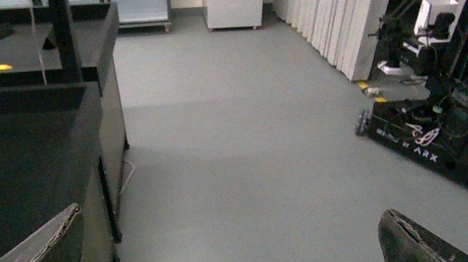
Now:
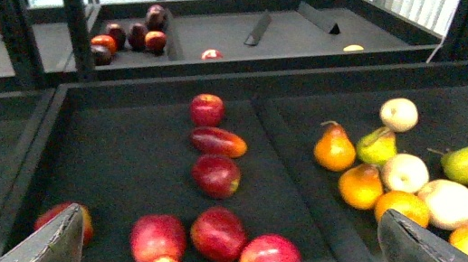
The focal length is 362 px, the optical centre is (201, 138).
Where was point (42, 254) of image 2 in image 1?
on the gripper
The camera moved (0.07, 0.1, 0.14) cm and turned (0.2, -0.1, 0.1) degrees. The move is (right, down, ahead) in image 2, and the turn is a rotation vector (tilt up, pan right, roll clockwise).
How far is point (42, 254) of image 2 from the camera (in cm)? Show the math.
Same point in image 1: it moves with the camera, so can't triangulate
Depth by eye ≈ 7.8 cm
